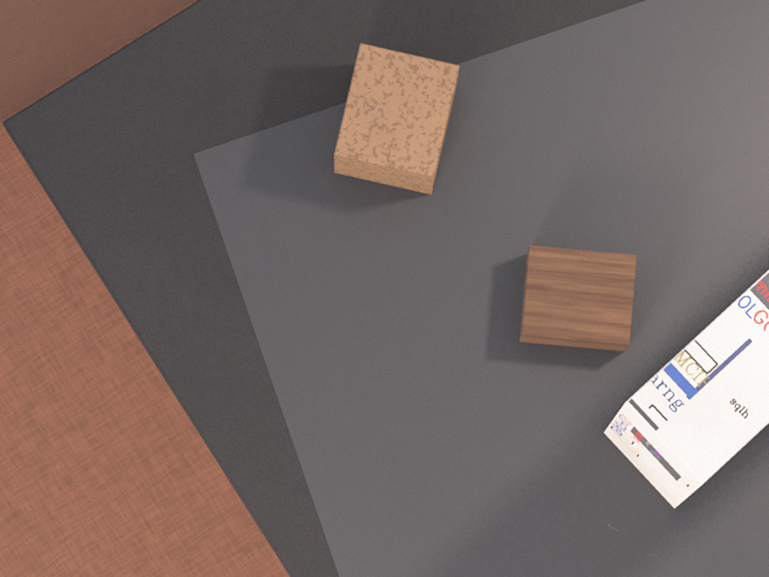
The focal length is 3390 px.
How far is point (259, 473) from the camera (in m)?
1.981
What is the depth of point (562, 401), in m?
1.989
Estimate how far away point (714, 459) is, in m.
1.822
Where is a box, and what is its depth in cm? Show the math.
Pixel: (396, 119)
Edges: (345, 107), (445, 130)
Size in pixels = √((445 - 345)² + (130 - 107)²) = 103 px
Physical size ≈ 5.9 cm
Distance from the camera = focal length · physical size / size in pixels = 3390 · 5.9 / 103 = 194.2 cm
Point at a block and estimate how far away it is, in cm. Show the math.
Pixel: (577, 298)
Edges: (524, 293), (632, 303)
Size in pixels = √((632 - 524)² + (303 - 293)²) = 108 px
Physical size ≈ 6.3 cm
Distance from the camera = focal length · physical size / size in pixels = 3390 · 6.3 / 108 = 197.8 cm
